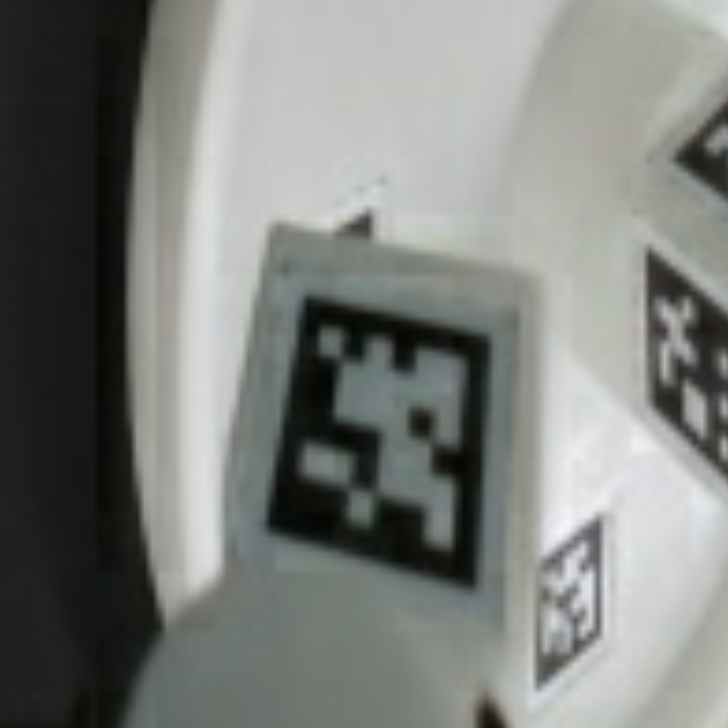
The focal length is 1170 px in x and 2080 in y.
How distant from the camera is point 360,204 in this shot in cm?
21.1

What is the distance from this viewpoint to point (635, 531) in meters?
0.285

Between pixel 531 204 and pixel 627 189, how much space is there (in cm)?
2.2

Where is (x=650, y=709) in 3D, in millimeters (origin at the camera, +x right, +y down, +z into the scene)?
(69, 47, 303)

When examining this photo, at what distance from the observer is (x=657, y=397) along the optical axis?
0.718ft

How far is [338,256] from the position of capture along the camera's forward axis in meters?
0.106

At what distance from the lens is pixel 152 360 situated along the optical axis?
186 millimetres

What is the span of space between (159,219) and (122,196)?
0.039ft

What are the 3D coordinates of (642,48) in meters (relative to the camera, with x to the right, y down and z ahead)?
(0.051, -0.033, 0.222)

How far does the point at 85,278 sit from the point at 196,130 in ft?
0.093

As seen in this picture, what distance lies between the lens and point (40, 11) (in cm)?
17.2

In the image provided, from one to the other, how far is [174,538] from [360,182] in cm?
4.9

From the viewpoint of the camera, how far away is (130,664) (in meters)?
0.212

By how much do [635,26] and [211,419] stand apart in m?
0.094

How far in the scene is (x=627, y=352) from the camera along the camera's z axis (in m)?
0.220

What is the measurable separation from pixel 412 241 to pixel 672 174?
0.046 meters

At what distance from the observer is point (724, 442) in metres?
0.204

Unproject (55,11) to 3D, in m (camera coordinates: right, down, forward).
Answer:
(-0.047, -0.030, 0.174)
